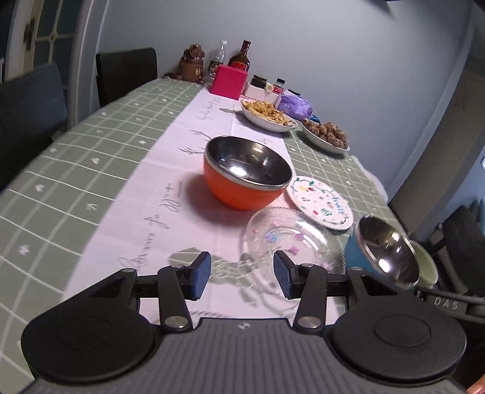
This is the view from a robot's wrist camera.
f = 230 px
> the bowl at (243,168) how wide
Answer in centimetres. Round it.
It measures about 11 centimetres.
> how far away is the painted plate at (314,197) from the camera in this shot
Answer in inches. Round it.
Its depth is about 16 inches.
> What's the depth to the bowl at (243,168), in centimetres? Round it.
Maybe 34 centimetres.
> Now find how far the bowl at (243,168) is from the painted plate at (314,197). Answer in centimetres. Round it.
That's roughly 16 centimetres.
